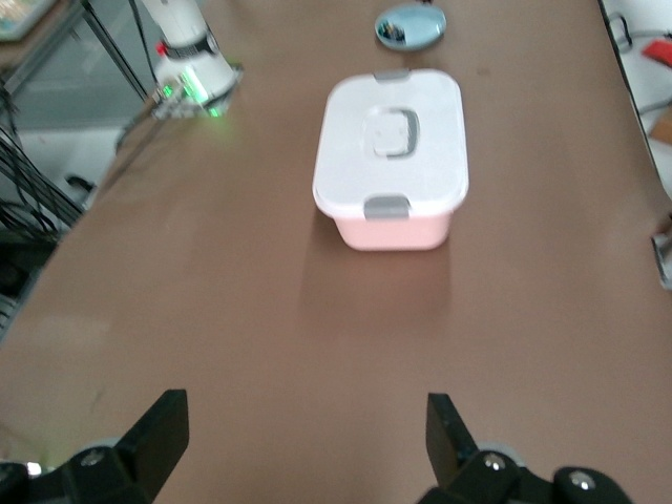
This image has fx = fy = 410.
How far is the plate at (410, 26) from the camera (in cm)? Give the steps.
Physical span ≈ 18.5 cm
Edge pixels: (375, 27), (444, 27)
Apparent span = 444 - 375 = 69 px
Distance from the camera = focal length · physical span / apparent span = 410 · 18.5 / 69 = 109.9 cm
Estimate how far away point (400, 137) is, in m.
0.665
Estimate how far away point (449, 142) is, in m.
0.641
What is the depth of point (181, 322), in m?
0.739
